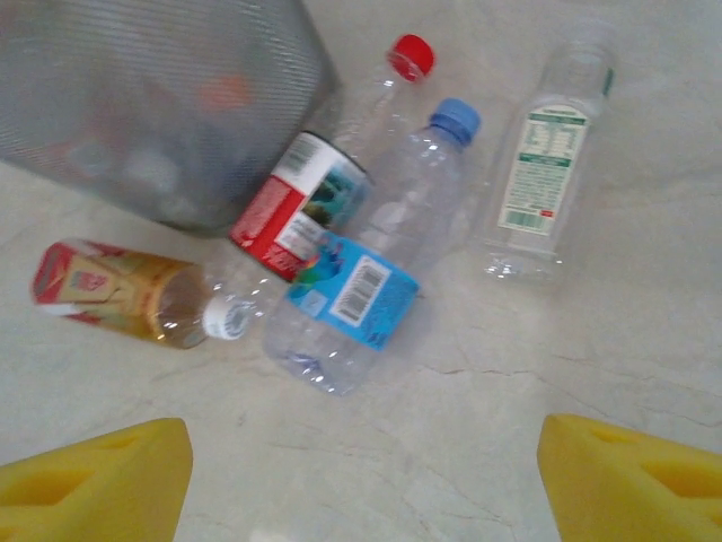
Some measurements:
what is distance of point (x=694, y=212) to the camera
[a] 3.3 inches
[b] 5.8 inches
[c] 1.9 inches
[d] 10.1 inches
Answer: [d] 10.1 inches
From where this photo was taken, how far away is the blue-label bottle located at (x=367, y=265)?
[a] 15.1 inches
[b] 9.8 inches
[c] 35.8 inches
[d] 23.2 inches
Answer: [b] 9.8 inches
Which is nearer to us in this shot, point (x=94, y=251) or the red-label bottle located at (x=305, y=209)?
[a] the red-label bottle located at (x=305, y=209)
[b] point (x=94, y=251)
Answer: [a] the red-label bottle located at (x=305, y=209)
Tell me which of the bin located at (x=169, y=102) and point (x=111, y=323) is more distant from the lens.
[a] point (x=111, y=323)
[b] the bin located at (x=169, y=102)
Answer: [a] point (x=111, y=323)
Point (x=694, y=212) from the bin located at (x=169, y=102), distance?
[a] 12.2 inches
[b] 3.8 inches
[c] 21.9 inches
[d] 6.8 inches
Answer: [a] 12.2 inches
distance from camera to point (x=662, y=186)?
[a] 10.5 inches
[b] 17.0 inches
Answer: [a] 10.5 inches
